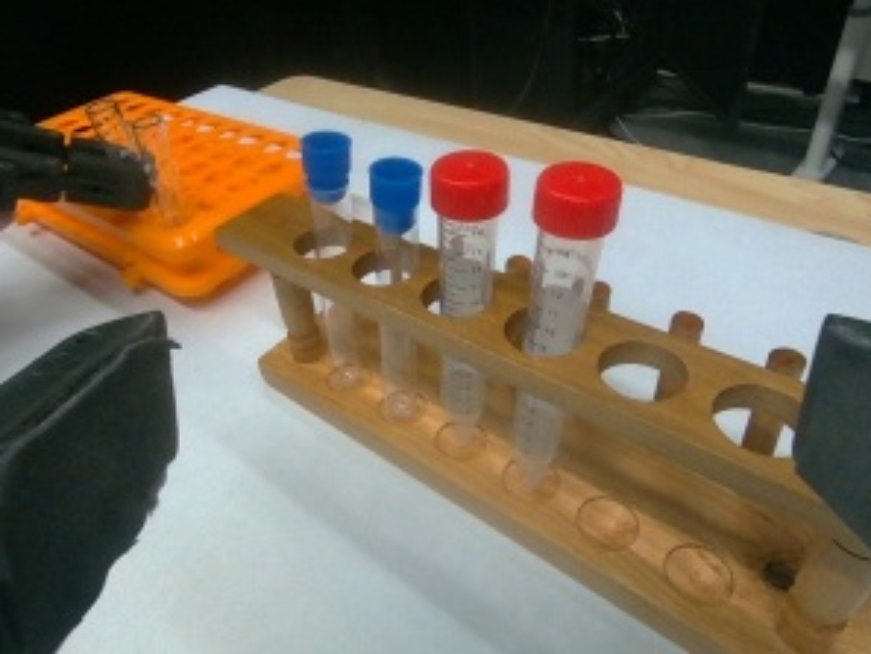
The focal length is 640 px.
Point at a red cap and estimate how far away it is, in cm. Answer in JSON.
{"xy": [576, 203], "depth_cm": 14.7}
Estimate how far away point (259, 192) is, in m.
0.346
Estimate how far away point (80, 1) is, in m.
1.138
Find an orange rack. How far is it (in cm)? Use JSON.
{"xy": [236, 159], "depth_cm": 38.5}
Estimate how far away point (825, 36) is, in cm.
180.9
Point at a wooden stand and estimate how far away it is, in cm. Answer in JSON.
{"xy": [675, 517], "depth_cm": 20.8}
